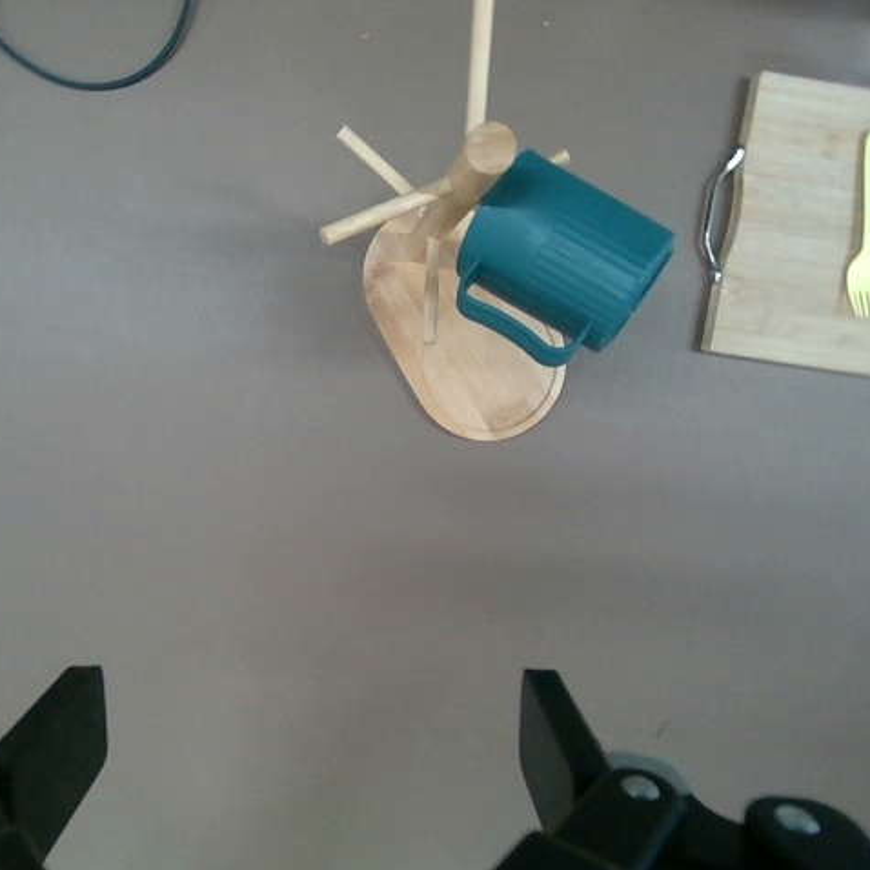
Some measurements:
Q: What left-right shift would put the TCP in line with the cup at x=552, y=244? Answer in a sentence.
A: Measured sideways from the fingers, the position of the cup at x=552, y=244 is 11.5 cm to the right.
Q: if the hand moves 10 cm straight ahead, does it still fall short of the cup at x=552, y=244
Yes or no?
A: yes
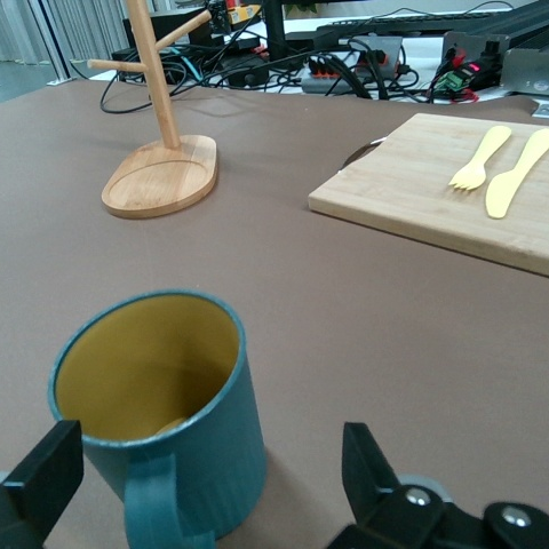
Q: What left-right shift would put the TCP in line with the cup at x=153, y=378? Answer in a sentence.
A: Measured sideways from the fingers, the position of the cup at x=153, y=378 is 3.7 cm to the left.
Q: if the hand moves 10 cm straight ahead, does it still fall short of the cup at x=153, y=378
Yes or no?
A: no
